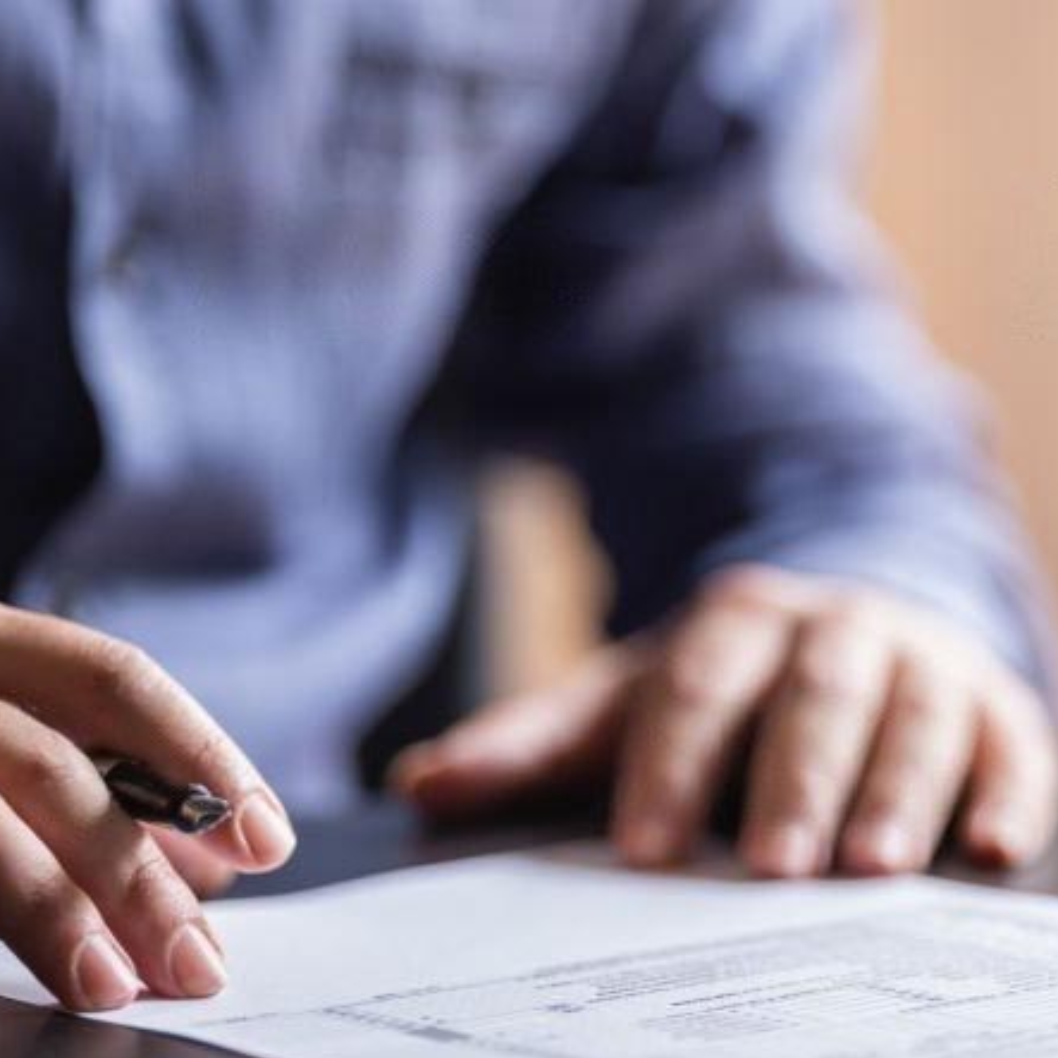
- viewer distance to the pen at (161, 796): 67.7 centimetres.
